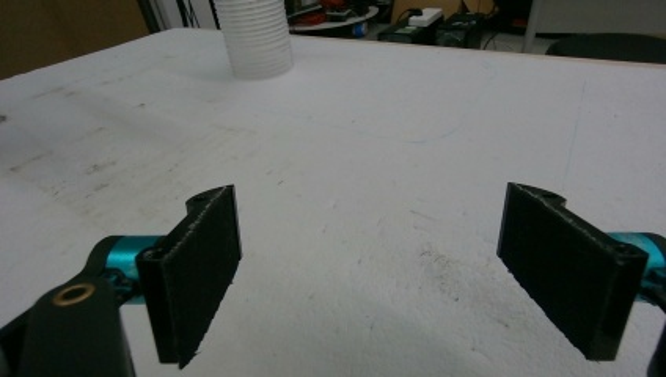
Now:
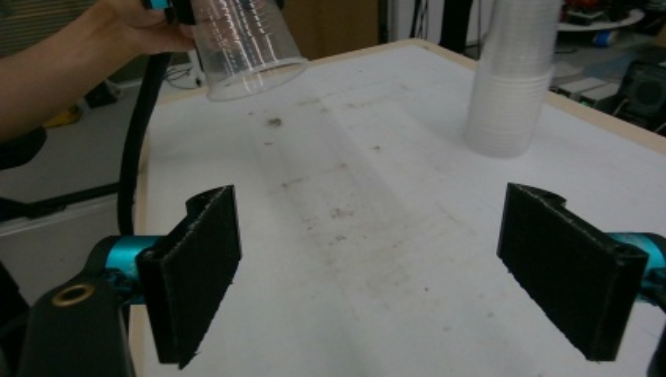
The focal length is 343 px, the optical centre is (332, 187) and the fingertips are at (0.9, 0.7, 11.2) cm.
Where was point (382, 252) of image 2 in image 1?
[156, 179]
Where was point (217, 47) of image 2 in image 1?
out of view
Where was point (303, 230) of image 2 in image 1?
[46, 197]
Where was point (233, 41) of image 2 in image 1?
out of view
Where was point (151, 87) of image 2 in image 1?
out of view
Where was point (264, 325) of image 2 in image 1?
out of view
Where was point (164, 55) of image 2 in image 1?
out of view
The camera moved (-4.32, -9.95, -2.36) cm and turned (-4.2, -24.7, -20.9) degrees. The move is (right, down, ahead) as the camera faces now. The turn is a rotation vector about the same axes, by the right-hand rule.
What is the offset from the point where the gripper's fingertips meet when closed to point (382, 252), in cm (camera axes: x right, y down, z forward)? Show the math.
Same point in image 1: (156, 179)
Lens distortion: small
Without the rotation = (156, 179) rotated by (4.2, 24.7, 20.9) degrees = (331, 125)
Disparity in y = 125 - 252 = -127 px
Pixels from centre = 125 - 187 = -62 px
Depth = (focal length × move down - pixels from centre × move ahead) / disparity = (343 × (-9.95) - (-62) × (-2.36)) / (-127) = (-3412.85 - 146.32) / (-127) = -3559.17 / (-127) = 28.0 cm
Right of the camera = (x - centre x) × depth / focal length = (382 - 332) × 28.0 / 343 = 4.1 cm
Down from the camera = (y - centre y) × depth / focal length = (252 - 187) × 28.0 / 343 = 5.3 cm
Offset = (right, down, depth) - fingertips = (4.1, 5.3, 28.0) - (0.9, 0.7, 11.2) = (3.2, 4.6, 16.8) cm
If I closed now, would that point be between the fingertips? no
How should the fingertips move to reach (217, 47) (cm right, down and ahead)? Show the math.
Same point in image 1: out of view, so can't triangulate
Estimated depth ≈ 18.9 cm
Right of the camera = (x - centre x) × depth / focal length = (217 - 332) × 18.9 / 343 = -6.3 cm
Down from the camera = (y - centre y) × depth / focal length = (47 - 187) × 18.9 / 343 = -7.7 cm
Offset = (right, down, depth) - fingertips = (-6.3, -7.7, 18.9) - (0.9, 0.7, 11.2) = (-7.2, -8.4, 7.7) cm
If I closed now, would that point be between the fingertips? no
